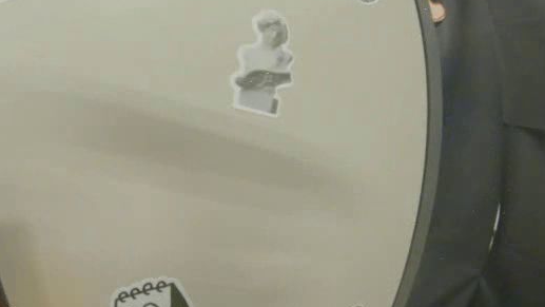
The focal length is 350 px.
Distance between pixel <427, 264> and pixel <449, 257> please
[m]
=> 0.084 metres
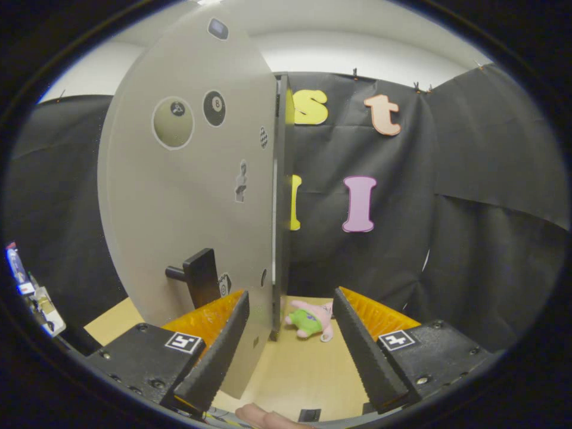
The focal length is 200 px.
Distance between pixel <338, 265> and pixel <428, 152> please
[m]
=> 0.835 metres
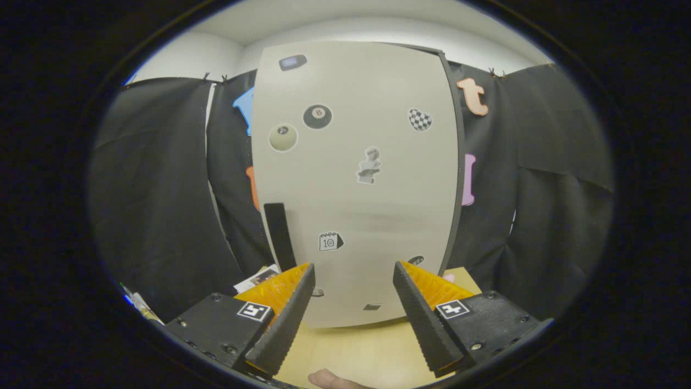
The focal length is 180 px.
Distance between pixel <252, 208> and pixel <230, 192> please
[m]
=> 0.157 metres
